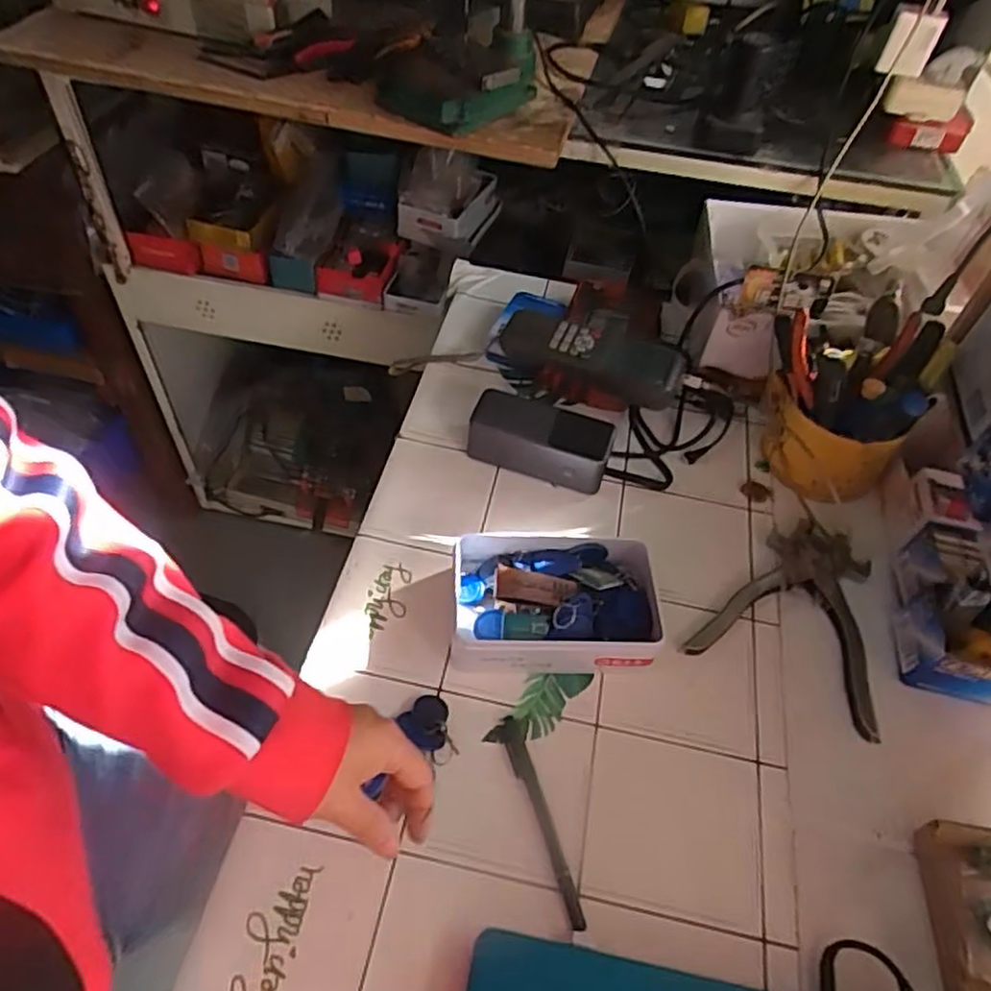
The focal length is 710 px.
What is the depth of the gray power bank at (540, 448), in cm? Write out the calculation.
Opposite edges: (470, 418), (608, 461)
Physical size ≈ 13.5 cm
Size in pixels = √((608 − 470)² + (461 − 418)²) = 145 px
Distance from the camera = focal length × physical size ÷ size in pixels = 710 × 13.5 ÷ 145 = 66.1 cm
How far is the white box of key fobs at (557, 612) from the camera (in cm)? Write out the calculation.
Opposite edges: (455, 602), (658, 605)
Physical size ≈ 15.8 cm
Size in pixels = √((658 − 455)² + (605 − 602)²) = 203 px
Distance from the camera = focal length × physical size ÷ size in pixels = 710 × 15.8 ÷ 203 = 55.3 cm
